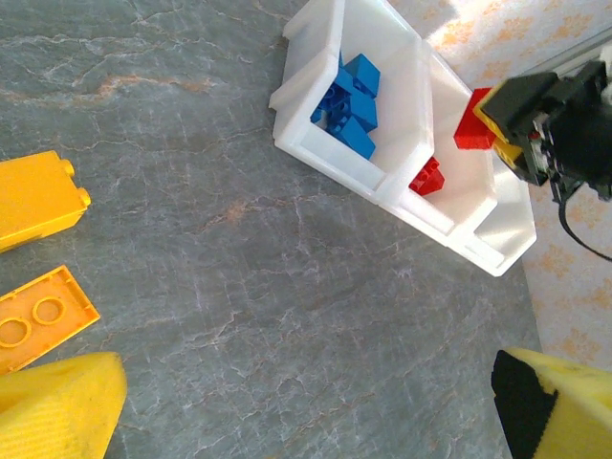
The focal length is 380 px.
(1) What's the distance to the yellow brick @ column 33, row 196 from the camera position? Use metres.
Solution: 0.167 m from the camera.
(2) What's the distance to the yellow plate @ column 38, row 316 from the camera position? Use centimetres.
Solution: I'd estimate 17.5 cm.
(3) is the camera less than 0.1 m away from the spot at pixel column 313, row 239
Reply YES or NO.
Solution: NO
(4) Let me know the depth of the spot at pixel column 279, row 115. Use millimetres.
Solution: Around 314 mm.
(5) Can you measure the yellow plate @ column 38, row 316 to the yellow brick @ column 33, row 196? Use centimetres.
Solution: Best guess: 5.6 cm.
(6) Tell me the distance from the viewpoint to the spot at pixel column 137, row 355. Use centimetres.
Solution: 20.7 cm from the camera.
